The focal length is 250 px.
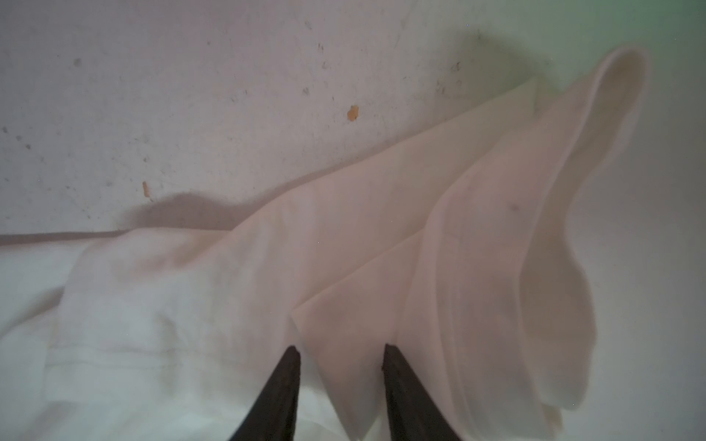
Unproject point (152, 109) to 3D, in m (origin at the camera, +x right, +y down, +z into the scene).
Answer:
(-0.090, -0.049, 0.119)

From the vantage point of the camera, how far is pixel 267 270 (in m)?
0.112

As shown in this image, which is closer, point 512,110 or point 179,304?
point 179,304

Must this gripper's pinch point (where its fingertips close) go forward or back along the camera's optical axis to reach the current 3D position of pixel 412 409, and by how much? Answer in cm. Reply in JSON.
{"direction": "back", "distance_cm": 3.1}

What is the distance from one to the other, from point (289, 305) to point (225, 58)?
0.381 ft

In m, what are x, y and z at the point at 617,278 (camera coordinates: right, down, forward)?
(0.173, 0.035, 0.154)

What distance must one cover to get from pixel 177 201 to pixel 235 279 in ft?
0.161

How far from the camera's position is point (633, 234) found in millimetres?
154

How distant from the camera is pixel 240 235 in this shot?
10.9cm

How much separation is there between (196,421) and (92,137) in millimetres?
133

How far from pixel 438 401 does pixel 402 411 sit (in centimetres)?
3.0

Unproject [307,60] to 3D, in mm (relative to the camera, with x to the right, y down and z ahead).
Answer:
(-17, -76, 127)

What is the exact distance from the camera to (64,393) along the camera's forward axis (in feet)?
0.320

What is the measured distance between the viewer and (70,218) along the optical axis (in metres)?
0.116

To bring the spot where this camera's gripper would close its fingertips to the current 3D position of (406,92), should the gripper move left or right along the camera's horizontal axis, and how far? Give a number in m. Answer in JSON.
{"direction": "right", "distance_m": 0.037}

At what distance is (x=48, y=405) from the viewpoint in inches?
3.92

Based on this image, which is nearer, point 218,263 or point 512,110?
point 218,263

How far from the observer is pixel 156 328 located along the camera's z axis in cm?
10.2

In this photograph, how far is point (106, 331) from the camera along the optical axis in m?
0.099

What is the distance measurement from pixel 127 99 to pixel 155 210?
51 millimetres

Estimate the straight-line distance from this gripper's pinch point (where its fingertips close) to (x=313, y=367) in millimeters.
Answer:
20

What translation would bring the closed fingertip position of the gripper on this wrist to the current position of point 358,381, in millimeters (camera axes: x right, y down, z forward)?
(8, 11, 7)

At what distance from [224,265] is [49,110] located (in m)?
0.107

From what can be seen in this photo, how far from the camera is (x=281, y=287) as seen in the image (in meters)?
0.113
